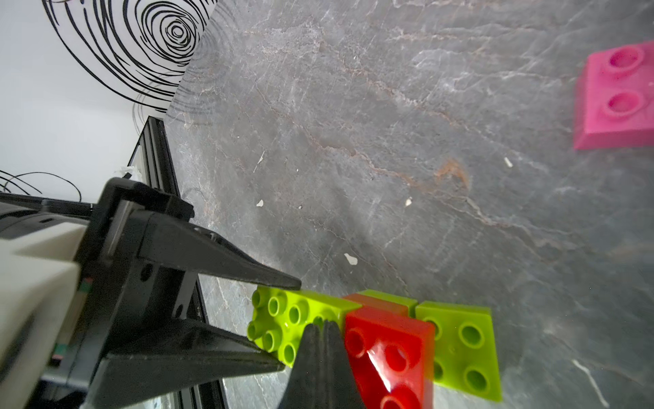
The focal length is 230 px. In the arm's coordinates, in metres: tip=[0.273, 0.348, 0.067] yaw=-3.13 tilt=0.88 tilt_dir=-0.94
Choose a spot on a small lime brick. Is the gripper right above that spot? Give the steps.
Small lime brick: at (466, 369)
Spot straight below the gripper: (379, 308)
Offset right in the picture ≈ 0.048 m
Offset up in the picture ≈ -0.014 m
Picture right, in the arm's axes = (cos(yaw), sin(yaw)) = (cos(-3.13), sin(-3.13)) = (-1.000, -0.012)
Picture up, in the arm's axes = (-sin(yaw), cos(yaw)) = (0.012, -1.000)
Move = offset right × picture right + offset up × picture up = 0.048 × (-1.000, -0.012) + (-0.014) × (0.012, -1.000) = (-0.048, 0.013) m
New position = tip + move = (0.273, 0.348) + (-0.048, 0.013) = (0.225, 0.361) m
Distance to move = √((-0.048)² + 0.013²) = 0.050 m
Lined up (within 0.02 m)? 0.050 ≥ 0.02, so no
